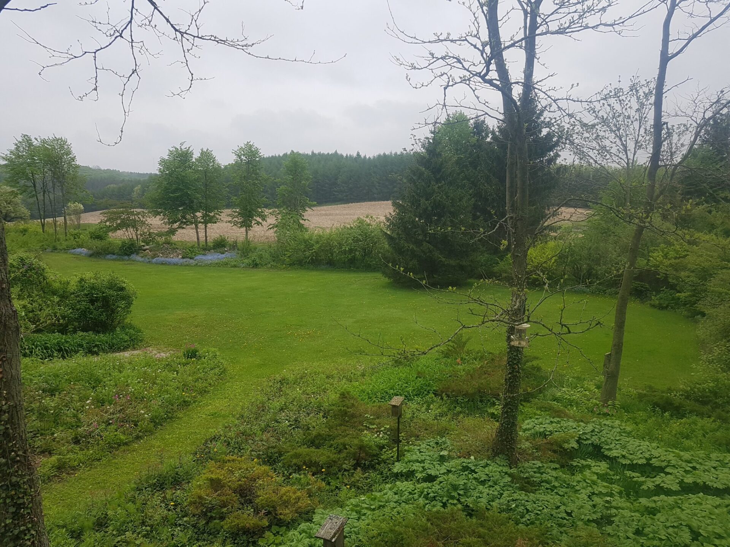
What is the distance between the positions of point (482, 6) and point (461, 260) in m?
15.2

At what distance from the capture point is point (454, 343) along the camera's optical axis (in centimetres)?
943

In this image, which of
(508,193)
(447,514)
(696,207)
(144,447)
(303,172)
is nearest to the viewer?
(447,514)

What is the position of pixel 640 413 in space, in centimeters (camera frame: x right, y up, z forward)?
(407, -207, 630)

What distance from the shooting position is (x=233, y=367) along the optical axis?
926 cm

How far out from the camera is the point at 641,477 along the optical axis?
404 cm

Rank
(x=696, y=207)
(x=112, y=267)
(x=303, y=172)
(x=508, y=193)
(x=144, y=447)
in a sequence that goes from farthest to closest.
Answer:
(x=303, y=172) > (x=112, y=267) > (x=696, y=207) > (x=144, y=447) > (x=508, y=193)

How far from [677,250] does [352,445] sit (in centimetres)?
1311

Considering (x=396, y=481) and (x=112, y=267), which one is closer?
(x=396, y=481)

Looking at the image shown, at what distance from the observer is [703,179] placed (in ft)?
23.5

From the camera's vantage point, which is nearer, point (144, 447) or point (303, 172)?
point (144, 447)

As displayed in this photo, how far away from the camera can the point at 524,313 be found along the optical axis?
4.40 metres

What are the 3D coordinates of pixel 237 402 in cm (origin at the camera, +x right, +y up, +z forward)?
(-224, -225, 745)

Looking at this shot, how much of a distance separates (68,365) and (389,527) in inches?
284

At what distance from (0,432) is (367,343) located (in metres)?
8.82

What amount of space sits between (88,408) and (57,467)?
4.27ft

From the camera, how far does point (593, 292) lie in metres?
18.0

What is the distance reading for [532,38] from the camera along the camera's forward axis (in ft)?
14.4

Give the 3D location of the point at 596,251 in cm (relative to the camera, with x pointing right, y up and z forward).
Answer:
(958, 90, 1761)

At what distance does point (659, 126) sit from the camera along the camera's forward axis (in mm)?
6281

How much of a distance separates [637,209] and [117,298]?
37.2 feet

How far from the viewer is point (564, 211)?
26.0ft

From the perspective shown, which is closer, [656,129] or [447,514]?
[447,514]
